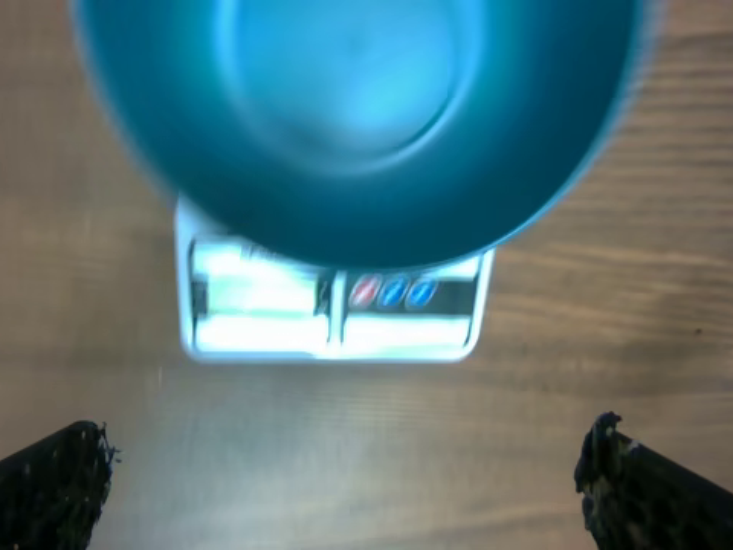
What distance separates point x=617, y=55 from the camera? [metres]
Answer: 0.157 m
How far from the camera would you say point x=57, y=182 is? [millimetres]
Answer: 232 mm
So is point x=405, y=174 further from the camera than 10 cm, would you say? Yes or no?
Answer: Yes
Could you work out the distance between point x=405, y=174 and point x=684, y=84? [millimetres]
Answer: 169 mm
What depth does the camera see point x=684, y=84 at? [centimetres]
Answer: 26.4 cm
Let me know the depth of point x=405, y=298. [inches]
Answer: 9.8 in
